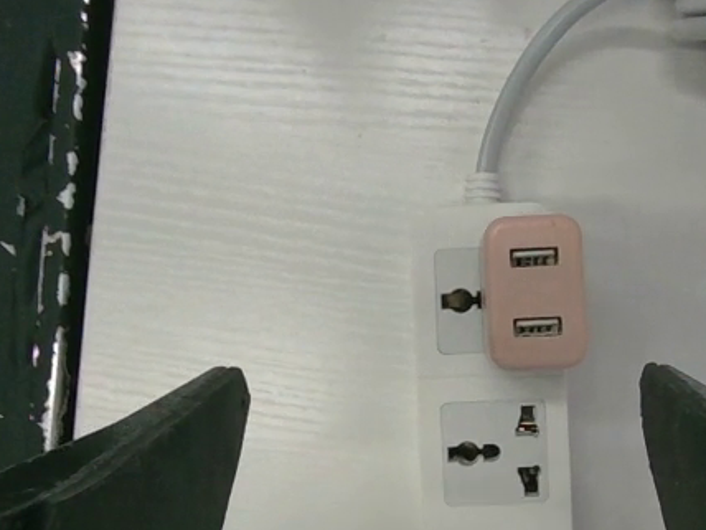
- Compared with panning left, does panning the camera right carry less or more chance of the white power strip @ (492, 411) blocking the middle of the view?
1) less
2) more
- 2
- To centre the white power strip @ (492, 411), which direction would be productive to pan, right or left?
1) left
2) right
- 2
